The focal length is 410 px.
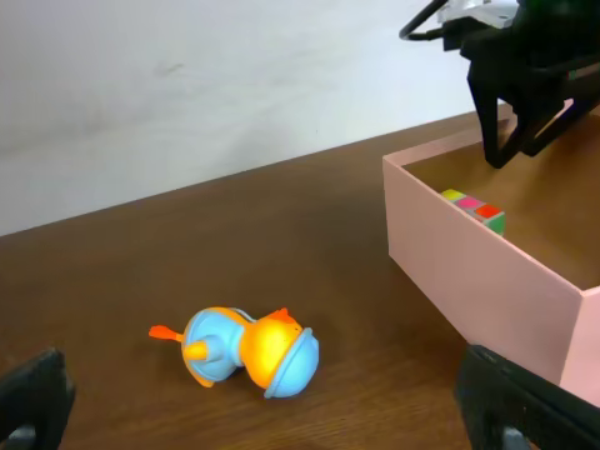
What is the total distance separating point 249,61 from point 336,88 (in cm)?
13.3

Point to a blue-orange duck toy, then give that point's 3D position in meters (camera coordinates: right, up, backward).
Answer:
[246, 350], at (-0.036, -0.084, -0.268)

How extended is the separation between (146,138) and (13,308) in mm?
282

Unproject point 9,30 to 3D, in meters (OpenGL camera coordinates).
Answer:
(-0.364, 0.244, -0.476)

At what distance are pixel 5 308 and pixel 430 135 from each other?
0.591 meters

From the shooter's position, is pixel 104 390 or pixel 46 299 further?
pixel 46 299

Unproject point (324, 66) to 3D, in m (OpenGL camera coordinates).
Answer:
(0.033, 0.224, -0.579)

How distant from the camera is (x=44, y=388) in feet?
0.263

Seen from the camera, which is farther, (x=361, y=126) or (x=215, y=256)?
(x=361, y=126)

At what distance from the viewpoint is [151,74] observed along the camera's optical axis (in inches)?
21.06

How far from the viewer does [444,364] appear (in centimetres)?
28.1

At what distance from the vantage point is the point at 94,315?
1.281 feet

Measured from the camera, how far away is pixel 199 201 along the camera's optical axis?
563 mm

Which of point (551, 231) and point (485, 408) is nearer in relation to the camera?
point (485, 408)

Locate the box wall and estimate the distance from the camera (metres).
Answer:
(478,288), 0.258 metres

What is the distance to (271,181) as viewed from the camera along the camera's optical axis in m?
0.573

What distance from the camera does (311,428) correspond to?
0.257 metres

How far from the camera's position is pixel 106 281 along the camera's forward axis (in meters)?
0.438

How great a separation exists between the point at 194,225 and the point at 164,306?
0.148m
